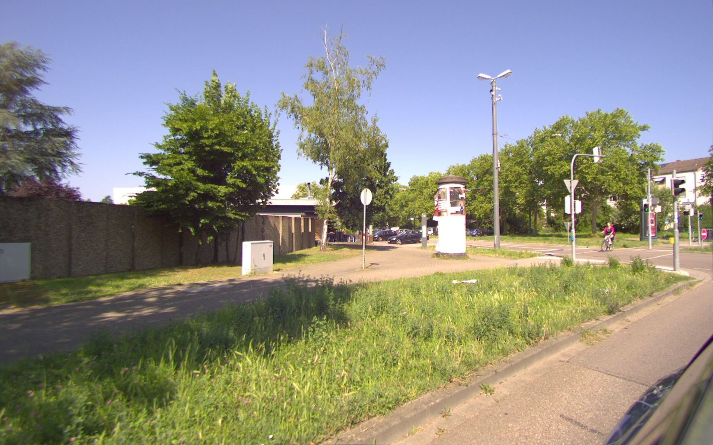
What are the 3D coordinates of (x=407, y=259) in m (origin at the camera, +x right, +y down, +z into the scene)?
(2.70, 1.94, 17.87)

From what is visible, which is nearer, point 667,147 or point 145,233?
point 145,233

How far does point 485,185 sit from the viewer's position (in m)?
70.6

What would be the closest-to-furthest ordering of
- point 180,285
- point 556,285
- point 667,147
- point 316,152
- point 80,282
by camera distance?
point 556,285
point 180,285
point 80,282
point 316,152
point 667,147

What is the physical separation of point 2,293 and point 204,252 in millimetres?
8248

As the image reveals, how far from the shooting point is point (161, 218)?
14.7 metres

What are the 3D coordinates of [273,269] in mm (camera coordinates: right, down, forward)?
(-2765, 1738, 12970)

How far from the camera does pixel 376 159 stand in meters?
27.0

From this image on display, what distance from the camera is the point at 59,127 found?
1366 inches

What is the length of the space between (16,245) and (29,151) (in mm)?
27789

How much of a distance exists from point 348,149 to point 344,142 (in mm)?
522

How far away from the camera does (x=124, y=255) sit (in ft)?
43.9

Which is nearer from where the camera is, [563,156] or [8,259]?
[8,259]

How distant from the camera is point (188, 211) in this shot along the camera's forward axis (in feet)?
42.1

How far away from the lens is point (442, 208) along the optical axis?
1940 cm

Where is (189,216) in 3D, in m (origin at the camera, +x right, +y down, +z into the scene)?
(-5.85, -0.05, 13.32)

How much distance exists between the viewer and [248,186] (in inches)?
537

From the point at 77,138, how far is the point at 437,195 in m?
35.2

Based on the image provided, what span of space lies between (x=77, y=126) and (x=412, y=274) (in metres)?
38.1

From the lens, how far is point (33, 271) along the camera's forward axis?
1088 cm

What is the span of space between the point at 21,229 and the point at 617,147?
178ft

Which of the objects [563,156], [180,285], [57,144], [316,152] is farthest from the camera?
[563,156]

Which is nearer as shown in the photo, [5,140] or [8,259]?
[8,259]
